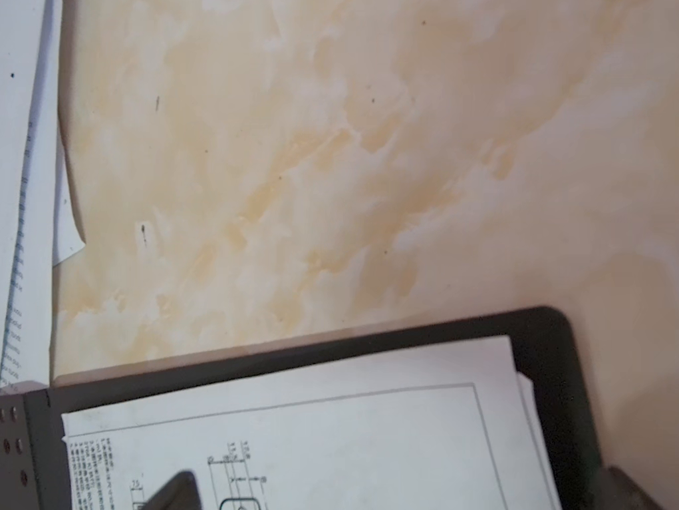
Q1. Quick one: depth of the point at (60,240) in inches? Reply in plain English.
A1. From the viewpoint of this photo, the point at (60,240) is 8.8 inches away.

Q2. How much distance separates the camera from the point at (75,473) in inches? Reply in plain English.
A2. The distance from the camera to the point at (75,473) is 8.9 inches.

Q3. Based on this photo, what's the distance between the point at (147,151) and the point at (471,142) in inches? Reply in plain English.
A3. As the crow flies, the point at (147,151) to the point at (471,142) is 5.2 inches.

